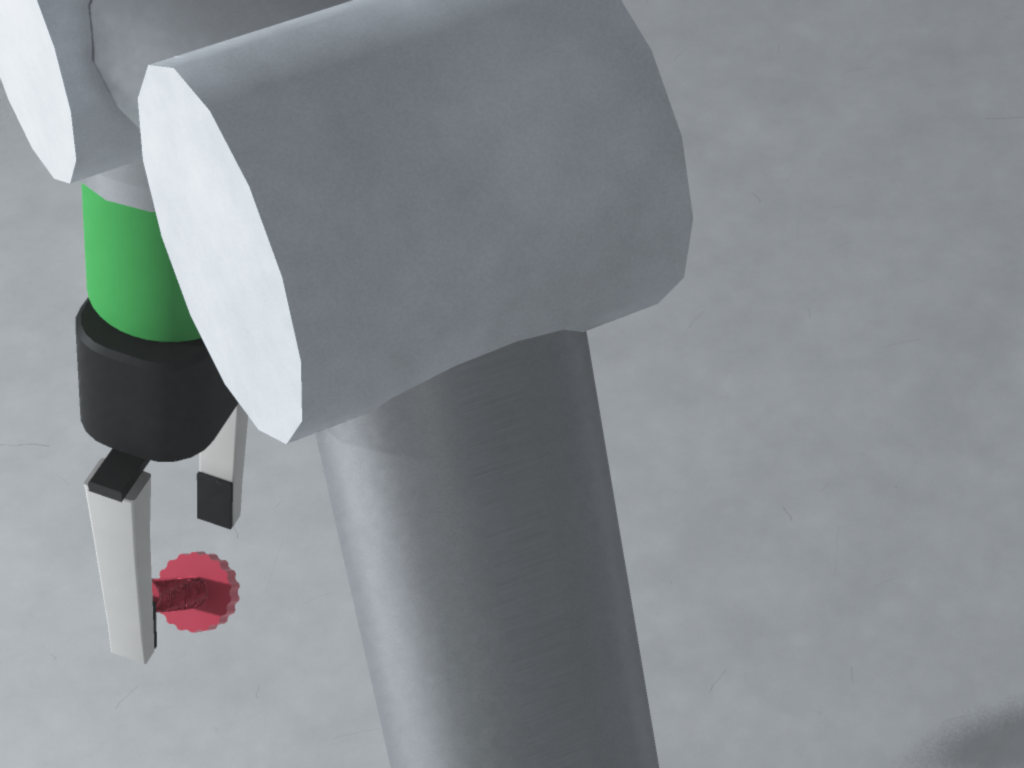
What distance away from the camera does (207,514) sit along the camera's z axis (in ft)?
3.985

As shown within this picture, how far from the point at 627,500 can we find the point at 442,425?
90.9 cm

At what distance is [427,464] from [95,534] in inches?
16.40

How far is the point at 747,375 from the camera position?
1.692m

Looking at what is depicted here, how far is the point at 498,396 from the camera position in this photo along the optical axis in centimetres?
70.0

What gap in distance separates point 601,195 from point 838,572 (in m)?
0.894

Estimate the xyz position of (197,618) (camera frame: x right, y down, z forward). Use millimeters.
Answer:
(-150, 112, 1218)

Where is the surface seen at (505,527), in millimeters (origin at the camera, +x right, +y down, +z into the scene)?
(-2, 40, 717)

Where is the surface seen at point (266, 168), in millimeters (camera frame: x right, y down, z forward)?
(-62, -54, 645)

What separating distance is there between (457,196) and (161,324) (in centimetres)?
39.0

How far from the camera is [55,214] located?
74.36 inches

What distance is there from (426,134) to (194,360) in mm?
395

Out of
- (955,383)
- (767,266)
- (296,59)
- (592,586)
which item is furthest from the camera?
(767,266)

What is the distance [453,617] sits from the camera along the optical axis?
72.9cm

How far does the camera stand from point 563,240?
677mm

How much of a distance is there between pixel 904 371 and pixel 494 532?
3.300 ft

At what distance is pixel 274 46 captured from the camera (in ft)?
2.208

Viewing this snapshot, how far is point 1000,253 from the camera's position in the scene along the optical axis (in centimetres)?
178.1

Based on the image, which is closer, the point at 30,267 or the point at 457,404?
the point at 457,404

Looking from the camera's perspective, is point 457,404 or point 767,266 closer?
point 457,404

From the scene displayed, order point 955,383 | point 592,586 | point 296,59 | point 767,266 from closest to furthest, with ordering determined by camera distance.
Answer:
point 296,59, point 592,586, point 955,383, point 767,266

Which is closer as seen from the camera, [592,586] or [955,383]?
[592,586]

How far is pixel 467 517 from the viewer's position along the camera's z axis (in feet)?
2.340
